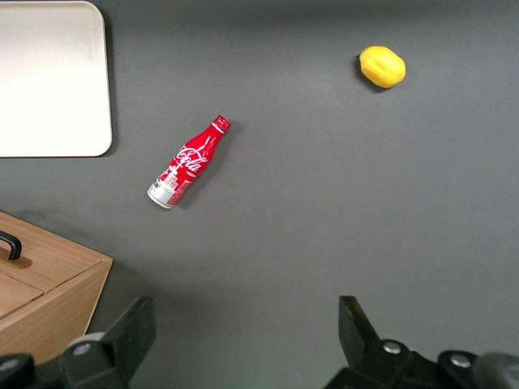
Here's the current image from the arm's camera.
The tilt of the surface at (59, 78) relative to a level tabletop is 0°.
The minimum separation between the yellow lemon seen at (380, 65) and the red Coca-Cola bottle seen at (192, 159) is 9.5 in.
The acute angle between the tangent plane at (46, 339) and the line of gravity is 2°.
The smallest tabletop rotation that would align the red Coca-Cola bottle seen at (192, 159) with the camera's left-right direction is 50°.
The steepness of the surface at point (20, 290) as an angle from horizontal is 86°.
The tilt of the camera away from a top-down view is 6°.
